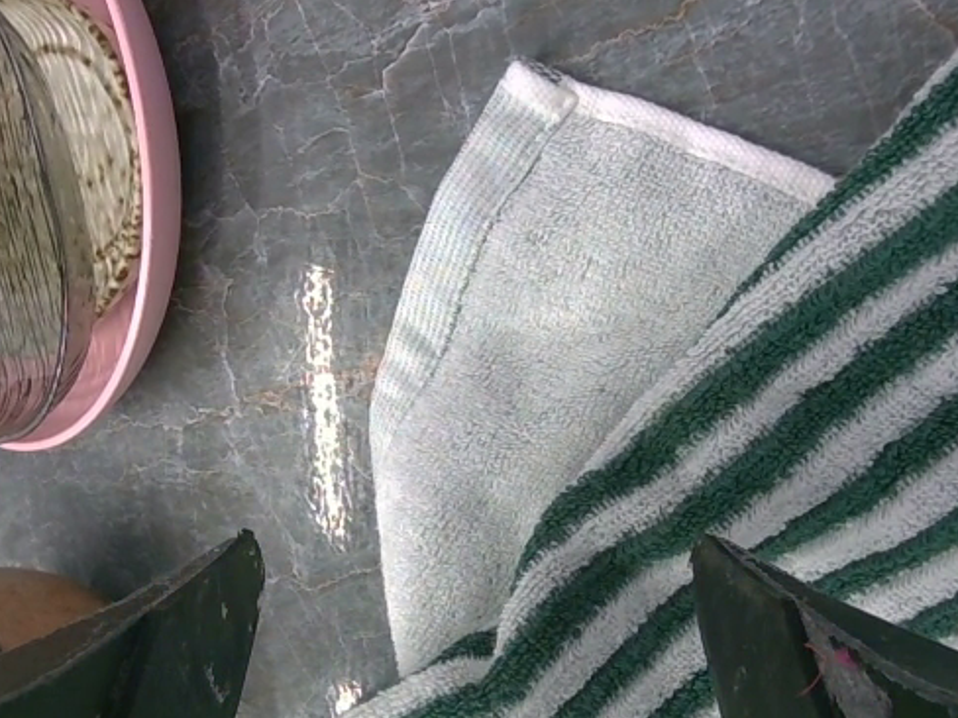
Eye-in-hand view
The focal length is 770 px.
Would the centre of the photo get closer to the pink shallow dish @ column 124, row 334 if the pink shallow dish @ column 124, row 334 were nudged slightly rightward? yes
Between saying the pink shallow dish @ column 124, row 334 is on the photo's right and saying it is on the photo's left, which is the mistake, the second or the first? the first
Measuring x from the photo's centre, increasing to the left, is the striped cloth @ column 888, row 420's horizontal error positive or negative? negative
